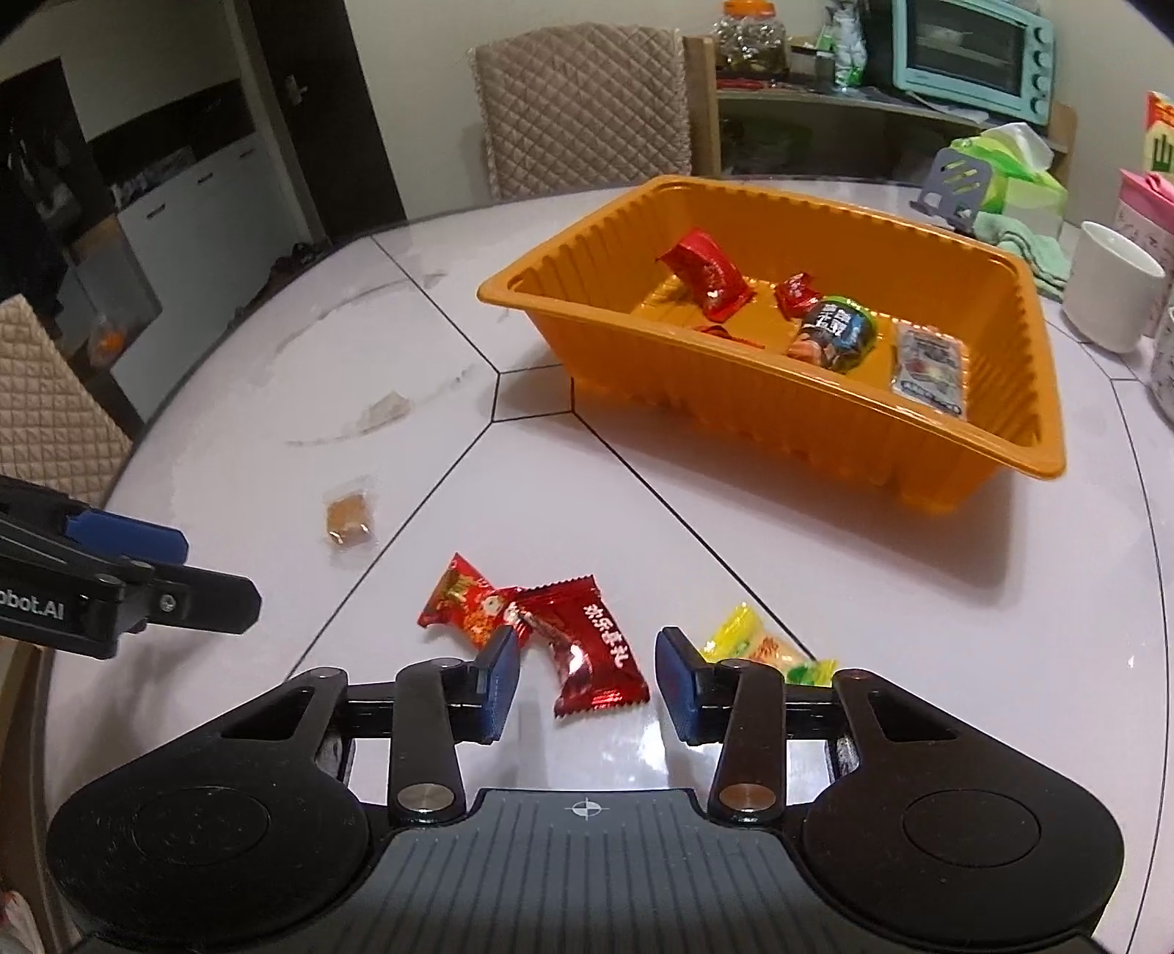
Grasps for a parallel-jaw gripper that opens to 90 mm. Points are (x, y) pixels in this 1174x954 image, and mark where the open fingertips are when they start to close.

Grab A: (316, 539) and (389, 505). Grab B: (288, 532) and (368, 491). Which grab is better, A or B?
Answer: A

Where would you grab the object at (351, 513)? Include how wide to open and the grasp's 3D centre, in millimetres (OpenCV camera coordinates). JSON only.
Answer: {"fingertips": [[322, 580], [380, 471]], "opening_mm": 70, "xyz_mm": [-120, 8, 260]}

